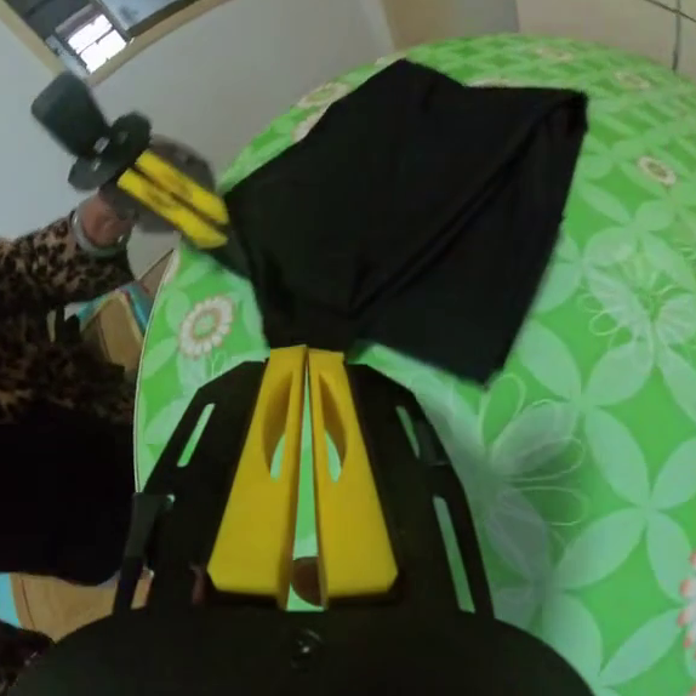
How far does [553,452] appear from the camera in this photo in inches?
7.93

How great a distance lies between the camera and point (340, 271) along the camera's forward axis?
30.3 centimetres

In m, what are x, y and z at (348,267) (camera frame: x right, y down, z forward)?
(0.001, -0.072, 0.304)

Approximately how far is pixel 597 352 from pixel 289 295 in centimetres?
26.1

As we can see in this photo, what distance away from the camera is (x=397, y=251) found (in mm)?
297

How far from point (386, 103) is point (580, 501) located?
0.511 m

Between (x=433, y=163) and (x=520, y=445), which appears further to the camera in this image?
(x=433, y=163)

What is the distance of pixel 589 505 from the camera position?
0.585 ft

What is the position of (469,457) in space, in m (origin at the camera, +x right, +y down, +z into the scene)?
(0.084, 0.072, 0.217)

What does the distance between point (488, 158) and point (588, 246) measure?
135 mm

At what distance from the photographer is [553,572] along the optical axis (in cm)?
16.6

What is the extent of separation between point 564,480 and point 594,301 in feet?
0.475

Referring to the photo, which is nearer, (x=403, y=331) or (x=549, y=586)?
(x=549, y=586)

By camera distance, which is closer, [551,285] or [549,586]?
[549,586]

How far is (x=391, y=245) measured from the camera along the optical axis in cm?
30.4

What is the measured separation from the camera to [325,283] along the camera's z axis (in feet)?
0.989

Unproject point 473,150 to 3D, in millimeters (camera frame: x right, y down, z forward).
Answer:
(138, -214, 329)

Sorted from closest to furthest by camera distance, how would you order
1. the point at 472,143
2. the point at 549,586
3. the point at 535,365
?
the point at 549,586
the point at 535,365
the point at 472,143

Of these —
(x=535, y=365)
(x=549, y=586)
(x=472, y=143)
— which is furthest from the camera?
(x=472, y=143)

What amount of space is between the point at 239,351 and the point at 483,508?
252mm

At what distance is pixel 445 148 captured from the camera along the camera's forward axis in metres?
0.343

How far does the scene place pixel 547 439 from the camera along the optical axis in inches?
8.14

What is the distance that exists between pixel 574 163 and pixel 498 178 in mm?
104
